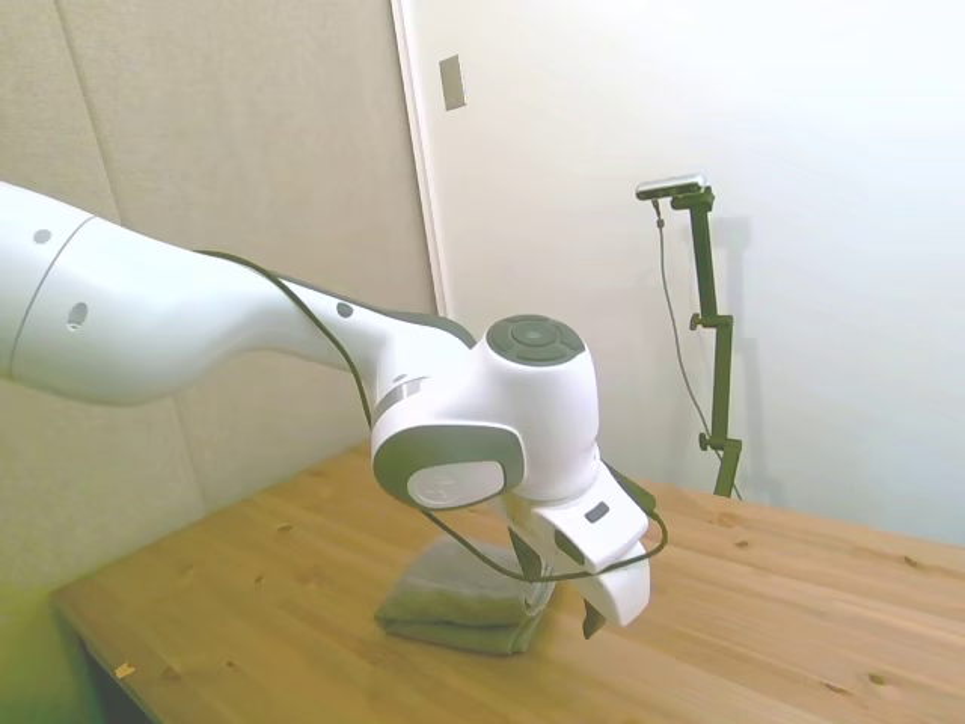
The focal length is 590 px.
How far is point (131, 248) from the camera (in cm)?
34.2
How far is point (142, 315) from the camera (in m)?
0.330
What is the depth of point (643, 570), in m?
0.477
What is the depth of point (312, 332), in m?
0.471
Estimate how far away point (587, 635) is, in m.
0.583
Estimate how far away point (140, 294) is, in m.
0.331
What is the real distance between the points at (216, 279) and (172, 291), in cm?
3.9
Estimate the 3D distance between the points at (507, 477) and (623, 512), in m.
0.112
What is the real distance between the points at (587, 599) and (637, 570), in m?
0.091
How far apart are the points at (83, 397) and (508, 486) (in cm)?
27.5
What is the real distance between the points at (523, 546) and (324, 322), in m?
0.312
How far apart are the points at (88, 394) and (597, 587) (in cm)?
39.8
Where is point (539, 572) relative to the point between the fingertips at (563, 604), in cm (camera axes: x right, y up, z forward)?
-2.3, 2.5, 2.4
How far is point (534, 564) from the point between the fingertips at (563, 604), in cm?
4.9
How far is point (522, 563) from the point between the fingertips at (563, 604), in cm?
5.9
